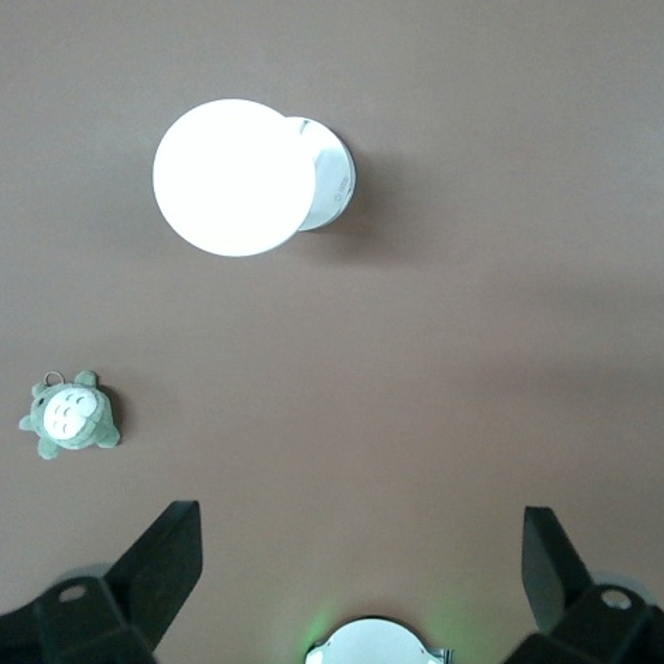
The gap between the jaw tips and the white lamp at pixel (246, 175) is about 0.309 metres.
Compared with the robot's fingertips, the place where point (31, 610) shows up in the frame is lower.
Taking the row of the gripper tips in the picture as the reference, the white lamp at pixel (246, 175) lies above it.
